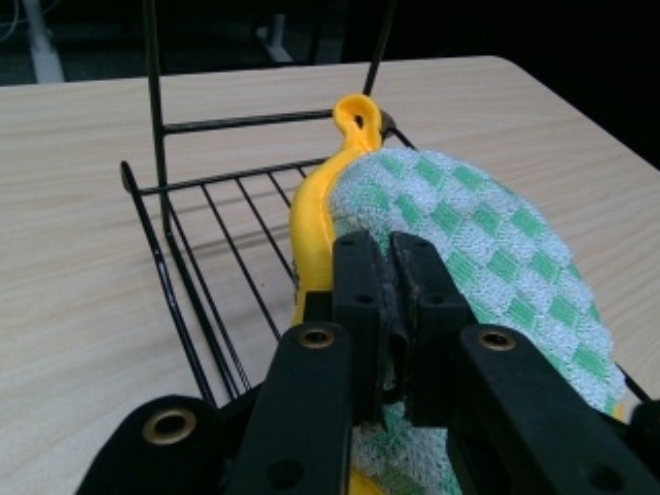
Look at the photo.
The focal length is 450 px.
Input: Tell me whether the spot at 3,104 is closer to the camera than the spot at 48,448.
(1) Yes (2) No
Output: 2
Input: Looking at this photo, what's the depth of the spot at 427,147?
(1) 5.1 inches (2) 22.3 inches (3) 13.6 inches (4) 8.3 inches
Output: 3
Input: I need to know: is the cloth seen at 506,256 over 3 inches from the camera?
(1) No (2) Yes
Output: 2
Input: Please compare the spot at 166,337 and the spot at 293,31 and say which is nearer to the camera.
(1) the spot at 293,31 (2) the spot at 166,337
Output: 2
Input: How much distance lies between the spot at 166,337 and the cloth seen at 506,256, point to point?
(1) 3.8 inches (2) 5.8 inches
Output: 2
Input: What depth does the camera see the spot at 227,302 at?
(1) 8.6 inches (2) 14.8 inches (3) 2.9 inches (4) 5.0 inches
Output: 1
